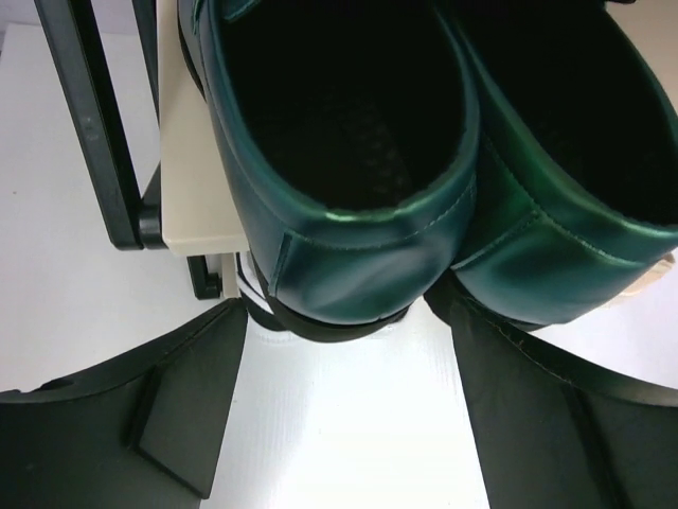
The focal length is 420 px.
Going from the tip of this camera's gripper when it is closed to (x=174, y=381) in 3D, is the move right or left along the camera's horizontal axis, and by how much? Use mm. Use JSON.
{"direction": "left", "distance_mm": 38}

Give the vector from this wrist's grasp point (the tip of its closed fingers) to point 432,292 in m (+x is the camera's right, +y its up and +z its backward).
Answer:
(0.038, 0.003, -0.036)

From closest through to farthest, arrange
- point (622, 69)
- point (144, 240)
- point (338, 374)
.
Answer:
point (622, 69) < point (144, 240) < point (338, 374)

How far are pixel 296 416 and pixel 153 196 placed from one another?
273 mm

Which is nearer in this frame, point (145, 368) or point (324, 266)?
point (145, 368)

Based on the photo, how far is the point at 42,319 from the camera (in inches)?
15.38

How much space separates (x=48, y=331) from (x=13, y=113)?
0.236m

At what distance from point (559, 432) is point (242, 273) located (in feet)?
0.919

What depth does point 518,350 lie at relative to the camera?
9.4 centimetres

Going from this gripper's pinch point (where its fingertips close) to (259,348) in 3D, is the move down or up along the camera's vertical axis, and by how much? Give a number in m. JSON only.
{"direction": "down", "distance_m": 0.073}

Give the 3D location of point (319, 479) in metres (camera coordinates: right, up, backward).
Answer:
(-0.024, -0.213, -0.391)

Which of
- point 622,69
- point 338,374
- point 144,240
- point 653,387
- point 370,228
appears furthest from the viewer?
point 338,374

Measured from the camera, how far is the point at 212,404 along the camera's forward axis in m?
0.115

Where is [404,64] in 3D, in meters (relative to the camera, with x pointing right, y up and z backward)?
(0.023, 0.074, -0.161)

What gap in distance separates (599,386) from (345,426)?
1.204ft

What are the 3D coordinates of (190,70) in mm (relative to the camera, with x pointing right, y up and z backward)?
(-81, 97, -216)

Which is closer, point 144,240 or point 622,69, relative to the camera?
point 622,69

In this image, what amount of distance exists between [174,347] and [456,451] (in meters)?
0.393

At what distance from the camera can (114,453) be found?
0.068 m

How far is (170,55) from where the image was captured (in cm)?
22.0

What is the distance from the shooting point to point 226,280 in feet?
1.284

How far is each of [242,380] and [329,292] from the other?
306 mm

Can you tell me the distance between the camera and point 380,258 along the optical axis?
0.115 metres

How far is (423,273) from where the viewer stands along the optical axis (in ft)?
0.430

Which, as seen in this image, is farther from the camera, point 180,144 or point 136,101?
point 136,101

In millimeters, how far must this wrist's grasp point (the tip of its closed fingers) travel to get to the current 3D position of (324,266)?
34

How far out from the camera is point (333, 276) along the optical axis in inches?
4.86
